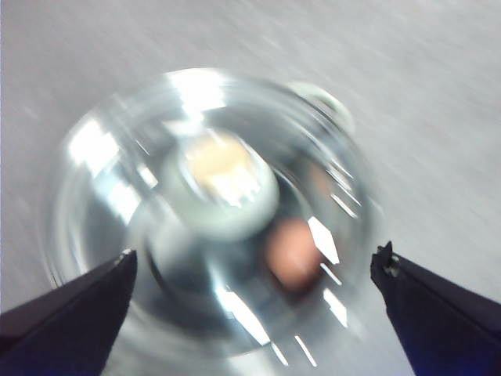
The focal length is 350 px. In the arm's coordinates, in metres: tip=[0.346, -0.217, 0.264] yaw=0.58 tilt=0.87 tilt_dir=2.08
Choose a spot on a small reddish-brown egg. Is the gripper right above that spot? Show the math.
Small reddish-brown egg: pixel (293, 254)
Spot straight below the gripper: (236, 340)
Gap right in the picture ~ 0.048 m
Gap up in the picture ~ 0.063 m
Picture right, in the arm's axes = (cos(yaw), sin(yaw)) = (cos(0.58), sin(0.58)) = (0.836, 0.548)
Picture up, in the arm's axes = (-sin(yaw), cos(yaw)) = (-0.548, 0.836)
Move = gap right * picture right + gap up * picture up = 0.048 * (0.836, 0.548) + 0.063 * (-0.548, 0.836) = (0.006, 0.079) m
Target = tip + move = (0.346, -0.217) + (0.006, 0.079) = (0.352, -0.138) m
Length of the move = sqrt(0.006**2 + 0.079**2) = 0.079 m
Lined up (within 0.02 m)? 0.079 >= 0.02, so no
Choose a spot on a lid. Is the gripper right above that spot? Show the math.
Lid: pixel (211, 171)
Spot straight below the gripper: (236, 340)
Gap right in the picture ~ -0.022 m
Gap up in the picture ~ 0.071 m
Picture right, in the arm's axes = (cos(yaw), sin(yaw)) = (cos(0.58), sin(0.58)) = (0.836, 0.548)
Picture up, in the arm's axes = (-sin(yaw), cos(yaw)) = (-0.548, 0.836)
Move = gap right * picture right + gap up * picture up = -0.022 * (0.836, 0.548) + 0.071 * (-0.548, 0.836) = (-0.057, 0.047) m
Target = tip + move = (0.346, -0.217) + (-0.057, 0.047) = (0.289, -0.170) m
Length of the move = sqrt((-0.057)**2 + 0.047**2) = 0.074 m
Lined up (within 0.02 m)? 0.074 >= 0.02, so no
